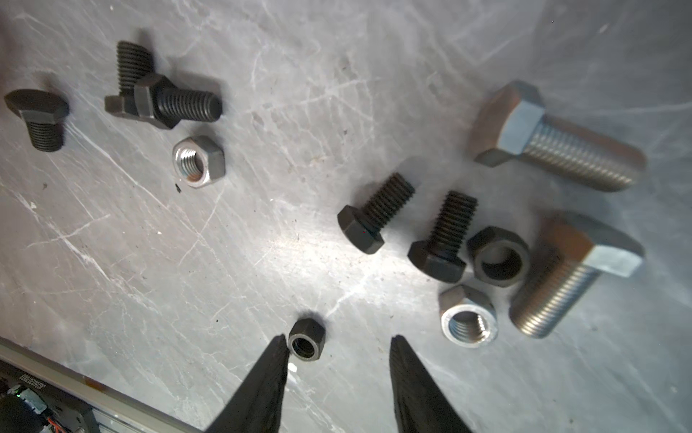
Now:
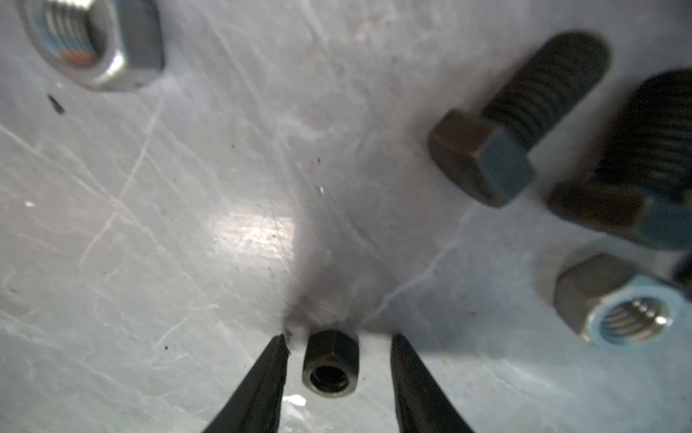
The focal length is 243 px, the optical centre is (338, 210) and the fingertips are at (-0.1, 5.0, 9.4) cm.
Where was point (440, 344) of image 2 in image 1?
[375, 335]
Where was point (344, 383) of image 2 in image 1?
[312, 352]
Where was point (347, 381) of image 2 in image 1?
[314, 350]
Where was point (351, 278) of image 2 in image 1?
[317, 286]
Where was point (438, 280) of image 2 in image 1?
[366, 293]
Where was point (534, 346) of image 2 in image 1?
[434, 344]
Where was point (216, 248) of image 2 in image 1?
[245, 263]
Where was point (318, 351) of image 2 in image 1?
[297, 328]
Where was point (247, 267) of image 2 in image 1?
[261, 275]
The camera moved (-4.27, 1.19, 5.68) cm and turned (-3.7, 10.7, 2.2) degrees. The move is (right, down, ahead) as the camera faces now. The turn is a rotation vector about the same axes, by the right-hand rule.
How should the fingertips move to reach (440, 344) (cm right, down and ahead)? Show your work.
Match in image 1: (375, 335)
Lens distortion: small
Without the rotation = (375, 335) rotated by (3.7, -10.7, -2.2) degrees = (333, 314)
Disparity in x = 333 - 440 = -107 px
Pixels from centre = 333 - 338 = -5 px
Depth = (focal length × move right - pixels from centre × move ahead) / disparity = (243 × (-4.27) - (-5) × 5.68) / (-107) = (-1037.61 - (-28.4)) / (-107) = -1009.21 / (-107) = 9.4 cm
Right of the camera ≈ 4.0 cm
Down from the camera ≈ 4.9 cm
From the fingertips = (right, down, depth) - fingertips = (4.0, 4.9, 9.4) - (-0.1, 5.0, 9.4) = (4.1, -0.1, 0.0) cm
Between the fingers? maybe
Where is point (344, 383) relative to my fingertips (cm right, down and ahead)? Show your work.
Match in image 1: (312, 352)
Lens distortion: small
Without the rotation = (312, 352) rotated by (3.7, -10.7, -2.2) degrees = (272, 338)
Disparity in x = 272 - 344 = -72 px
Pixels from centre = 272 - 338 = -66 px
Depth = (focal length × move right - pixels from centre × move ahead) / disparity = (243 × (-4.27) - (-66) × 5.68) / (-72) = (-1037.61 - (-374.88)) / (-72) = -662.73 / (-72) = 9.2 cm
Right of the camera ≈ 0.2 cm
Down from the camera ≈ 6.2 cm
From the fingertips = (right, down, depth) - fingertips = (0.2, 6.2, 9.2) - (-0.1, 5.0, 9.4) = (0.3, 1.2, -0.2) cm
Between the fingers? yes
